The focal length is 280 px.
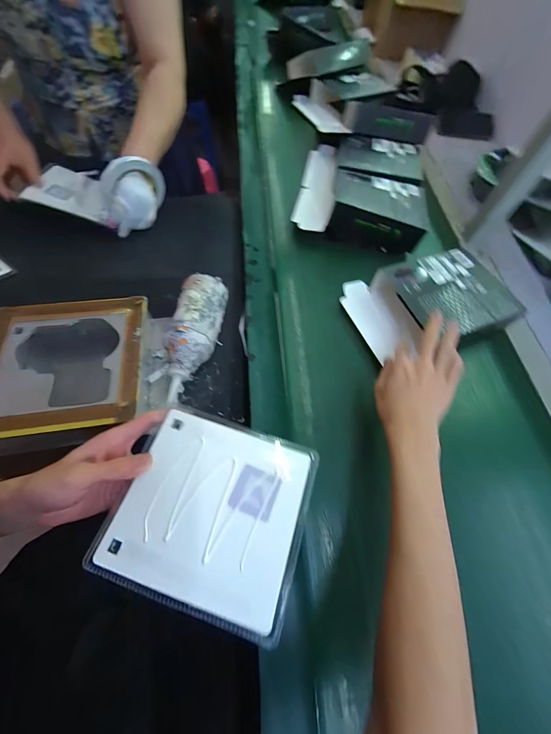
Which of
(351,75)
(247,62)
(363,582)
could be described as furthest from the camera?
(247,62)

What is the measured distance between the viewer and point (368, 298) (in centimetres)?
50.4

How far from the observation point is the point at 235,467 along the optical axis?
0.920ft

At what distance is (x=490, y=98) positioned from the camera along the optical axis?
1.327 meters

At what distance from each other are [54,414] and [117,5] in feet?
2.178

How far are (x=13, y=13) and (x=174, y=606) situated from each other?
0.854 metres

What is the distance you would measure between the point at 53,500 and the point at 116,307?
27.7 centimetres

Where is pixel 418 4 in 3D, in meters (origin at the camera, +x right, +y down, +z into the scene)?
(0.444, -1.127, 0.883)

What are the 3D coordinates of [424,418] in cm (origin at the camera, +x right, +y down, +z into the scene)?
(16.4, 5.7, 31.2)

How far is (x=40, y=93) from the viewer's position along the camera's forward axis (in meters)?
0.555

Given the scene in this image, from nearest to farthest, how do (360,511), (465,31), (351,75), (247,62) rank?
1. (360,511)
2. (351,75)
3. (247,62)
4. (465,31)

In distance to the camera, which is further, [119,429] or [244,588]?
[119,429]

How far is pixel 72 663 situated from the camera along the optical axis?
28.9 cm

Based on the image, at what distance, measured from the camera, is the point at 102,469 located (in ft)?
0.850

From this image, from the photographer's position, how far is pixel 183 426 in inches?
11.76

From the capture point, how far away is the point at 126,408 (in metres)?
0.353

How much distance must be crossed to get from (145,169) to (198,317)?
31.5cm

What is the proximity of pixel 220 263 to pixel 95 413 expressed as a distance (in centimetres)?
35.6

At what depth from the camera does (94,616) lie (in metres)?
0.321

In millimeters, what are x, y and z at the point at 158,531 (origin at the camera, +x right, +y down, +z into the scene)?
(-102, 144, 248)

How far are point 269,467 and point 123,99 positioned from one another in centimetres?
79.0

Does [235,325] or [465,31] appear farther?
[465,31]

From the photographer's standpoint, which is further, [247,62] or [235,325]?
[247,62]
